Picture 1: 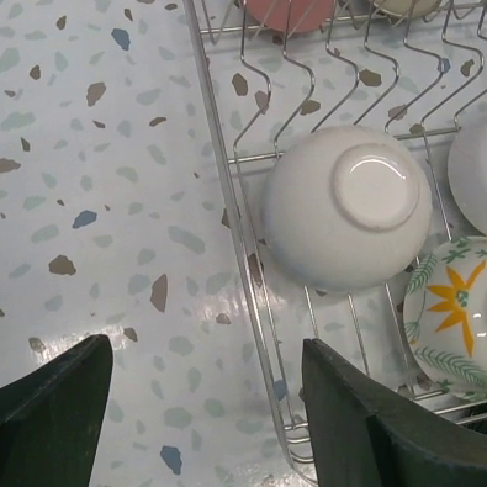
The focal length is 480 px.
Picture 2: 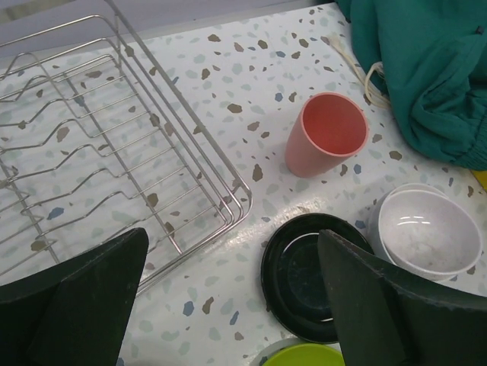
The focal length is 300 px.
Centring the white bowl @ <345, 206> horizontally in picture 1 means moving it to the left.
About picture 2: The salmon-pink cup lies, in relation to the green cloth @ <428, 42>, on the left side of it in the image.
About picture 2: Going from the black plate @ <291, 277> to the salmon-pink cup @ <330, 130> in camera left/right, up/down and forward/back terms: 5.0 centimetres right, 18.2 centimetres up and 0.8 centimetres forward.
